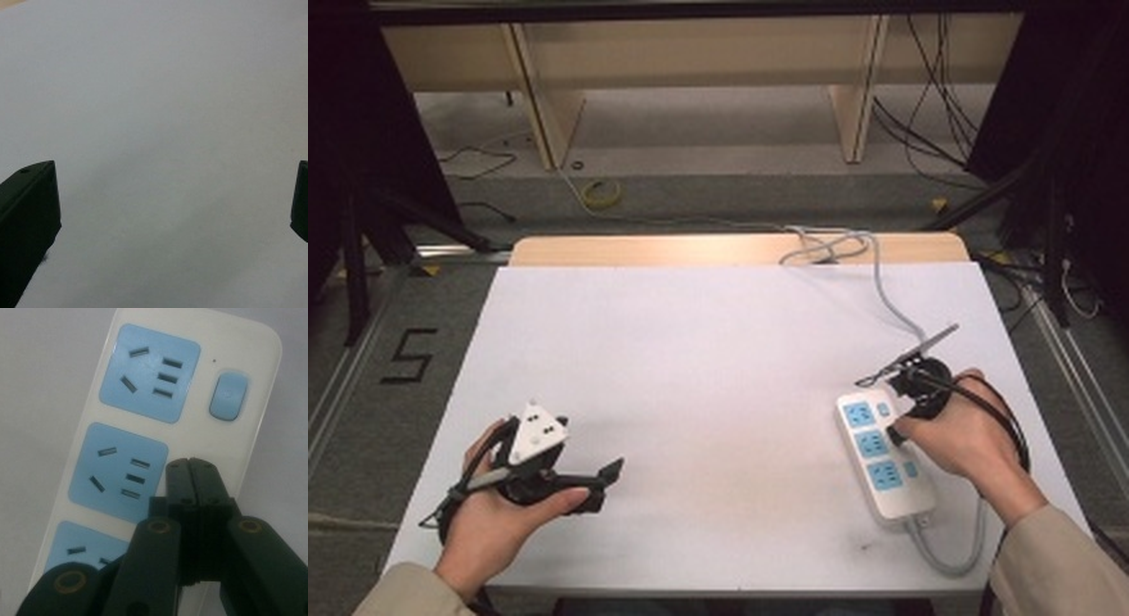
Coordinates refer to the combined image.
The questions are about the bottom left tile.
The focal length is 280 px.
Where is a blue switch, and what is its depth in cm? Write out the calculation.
Position in the image: (228, 393)
Edges: (220, 419), (236, 372)
Apparent size = √((236 - 220)² + (419 - 372)²) = 50 px
Real size ≈ 1.8 cm
Distance = focal length · real size / apparent size = 280 · 1.8 / 50 = 10.1 cm
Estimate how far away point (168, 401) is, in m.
0.108
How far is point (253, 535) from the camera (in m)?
0.067
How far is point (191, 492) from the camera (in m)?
0.077
